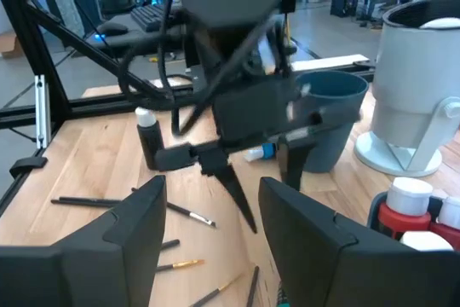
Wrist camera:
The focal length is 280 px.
* **the white cap located at [451, 217] distance from fingertips:** 206 millimetres
